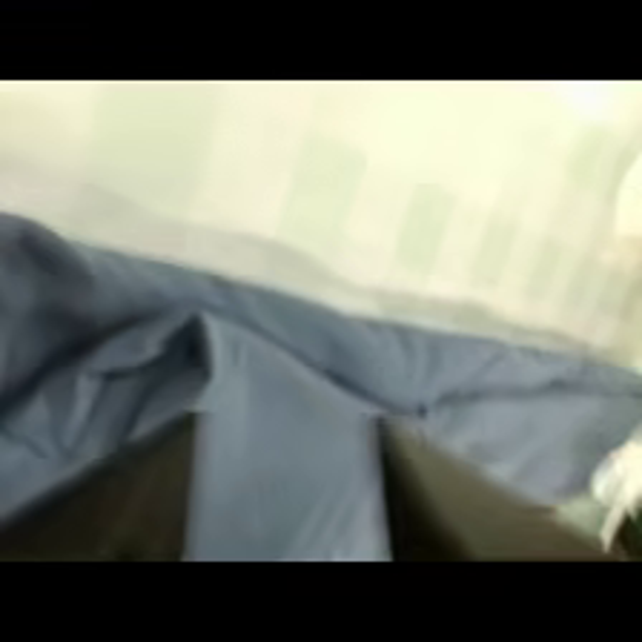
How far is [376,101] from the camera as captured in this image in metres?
0.252

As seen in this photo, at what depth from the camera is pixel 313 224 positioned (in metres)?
0.255

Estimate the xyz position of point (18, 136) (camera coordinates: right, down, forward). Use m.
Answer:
(-0.067, -0.047, 0.164)

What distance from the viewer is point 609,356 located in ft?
1.950

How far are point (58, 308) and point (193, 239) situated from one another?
50 mm

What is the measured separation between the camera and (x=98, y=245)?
0.630 ft

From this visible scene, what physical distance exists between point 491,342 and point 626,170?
178 mm

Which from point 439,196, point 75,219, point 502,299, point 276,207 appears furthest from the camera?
point 502,299

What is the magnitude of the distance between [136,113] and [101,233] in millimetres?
34

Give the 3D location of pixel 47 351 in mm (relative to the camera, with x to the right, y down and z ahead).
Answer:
(-69, 5, 188)

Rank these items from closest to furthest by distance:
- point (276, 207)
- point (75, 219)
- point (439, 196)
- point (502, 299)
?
point (75, 219)
point (276, 207)
point (439, 196)
point (502, 299)

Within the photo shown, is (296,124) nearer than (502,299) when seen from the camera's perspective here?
Yes

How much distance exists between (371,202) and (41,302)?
14.2 centimetres

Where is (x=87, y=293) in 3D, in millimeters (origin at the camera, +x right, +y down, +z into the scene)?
(-58, -11, 190)

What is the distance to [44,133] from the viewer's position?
0.551 feet

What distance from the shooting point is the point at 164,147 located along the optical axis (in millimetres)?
194

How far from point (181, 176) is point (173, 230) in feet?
0.055

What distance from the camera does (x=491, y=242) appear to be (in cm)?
36.3

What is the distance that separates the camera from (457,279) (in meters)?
0.351

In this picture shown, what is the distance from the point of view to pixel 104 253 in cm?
19.1

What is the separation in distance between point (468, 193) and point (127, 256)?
18.9 centimetres

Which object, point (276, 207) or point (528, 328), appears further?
point (528, 328)

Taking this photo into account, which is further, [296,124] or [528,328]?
[528,328]
